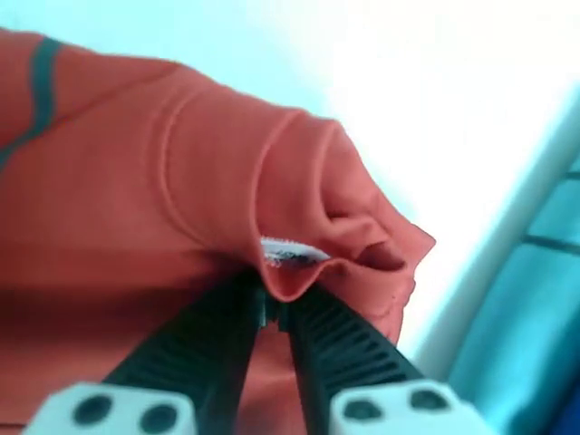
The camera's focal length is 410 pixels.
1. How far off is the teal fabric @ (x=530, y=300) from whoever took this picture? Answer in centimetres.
10.7 cm
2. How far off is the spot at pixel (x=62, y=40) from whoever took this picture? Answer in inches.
3.9 in
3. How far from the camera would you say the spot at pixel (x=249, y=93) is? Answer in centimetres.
10.6 cm
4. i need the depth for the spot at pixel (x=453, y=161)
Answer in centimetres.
11.3 cm
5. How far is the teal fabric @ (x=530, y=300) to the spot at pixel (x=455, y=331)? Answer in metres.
0.026 m
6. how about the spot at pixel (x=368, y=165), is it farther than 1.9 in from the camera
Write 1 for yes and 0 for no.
1
